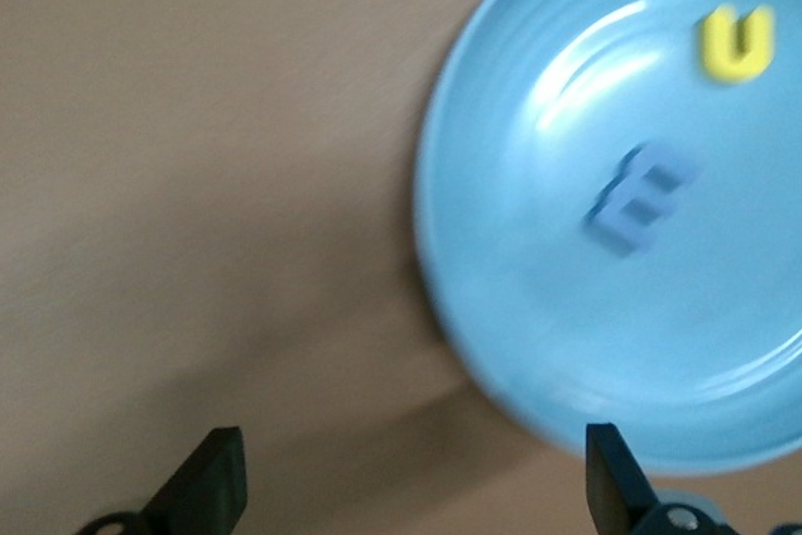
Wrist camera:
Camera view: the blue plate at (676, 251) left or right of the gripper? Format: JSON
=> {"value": "right"}
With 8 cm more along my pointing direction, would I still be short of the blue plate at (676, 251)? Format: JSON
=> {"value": false}
